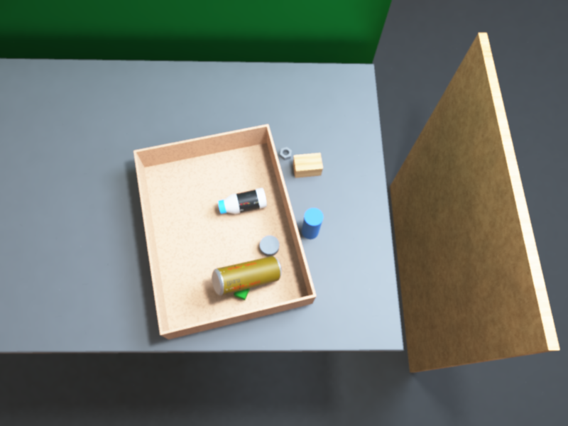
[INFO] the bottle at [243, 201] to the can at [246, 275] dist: 0.174 m
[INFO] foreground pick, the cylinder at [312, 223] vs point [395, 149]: the cylinder at [312, 223]
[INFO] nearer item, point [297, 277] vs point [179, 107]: point [297, 277]
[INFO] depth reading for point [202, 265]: 0.952 m
